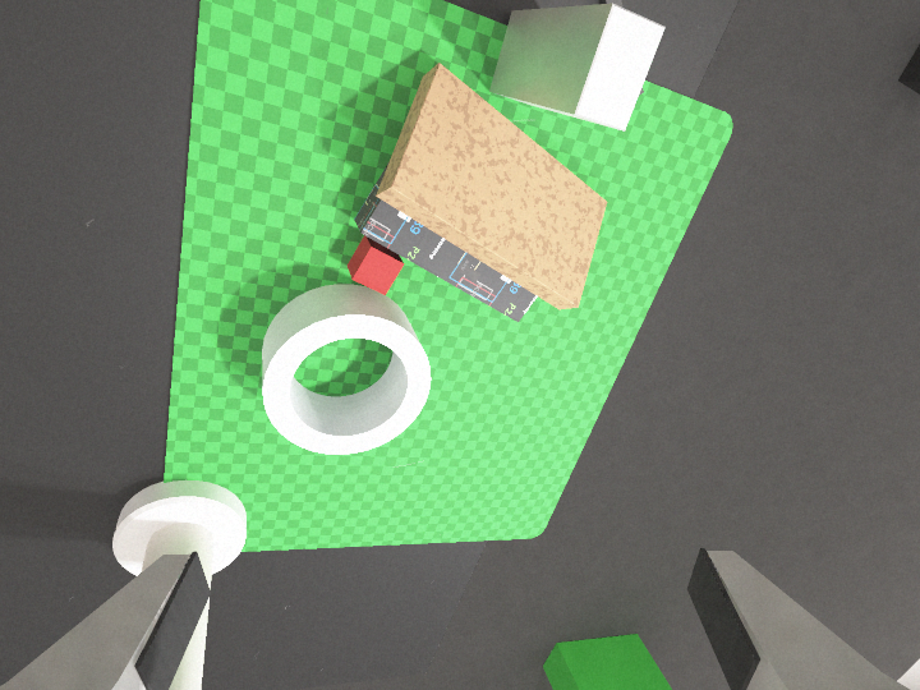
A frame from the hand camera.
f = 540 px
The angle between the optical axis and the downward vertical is 35°.
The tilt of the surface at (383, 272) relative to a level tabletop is 0°.
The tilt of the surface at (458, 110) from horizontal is 33°.
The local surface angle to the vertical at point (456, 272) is 90°.
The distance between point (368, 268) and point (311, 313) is 5 cm.
